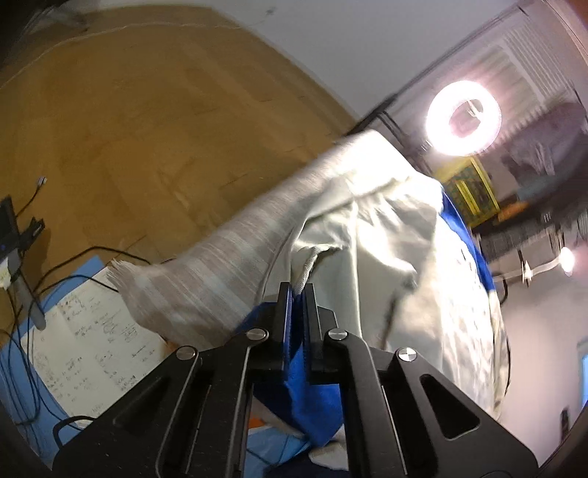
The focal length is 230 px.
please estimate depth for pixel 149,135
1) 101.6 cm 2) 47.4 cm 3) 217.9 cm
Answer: 2
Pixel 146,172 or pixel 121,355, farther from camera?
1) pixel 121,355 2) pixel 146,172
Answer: 2
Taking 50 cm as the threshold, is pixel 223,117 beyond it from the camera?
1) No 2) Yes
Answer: 2
